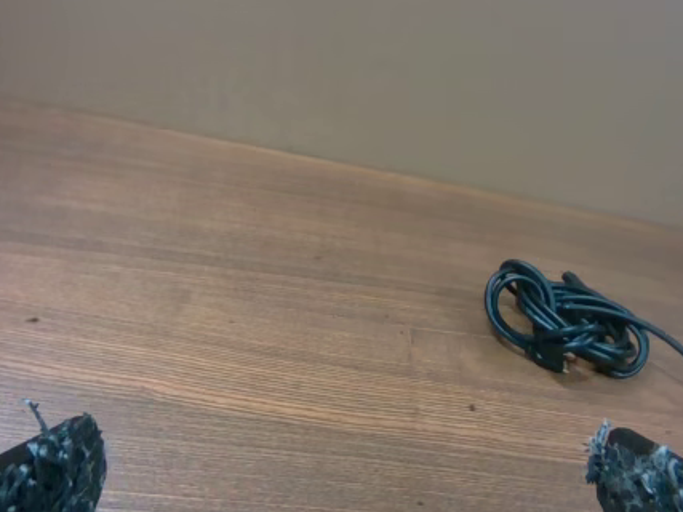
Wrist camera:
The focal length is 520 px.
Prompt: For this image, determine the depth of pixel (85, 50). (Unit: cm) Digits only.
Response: 57.0

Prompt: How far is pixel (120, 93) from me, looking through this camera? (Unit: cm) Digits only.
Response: 59.4

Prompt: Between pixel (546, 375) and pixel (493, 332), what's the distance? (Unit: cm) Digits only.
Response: 5.2

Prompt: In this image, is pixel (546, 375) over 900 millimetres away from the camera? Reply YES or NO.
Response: NO.

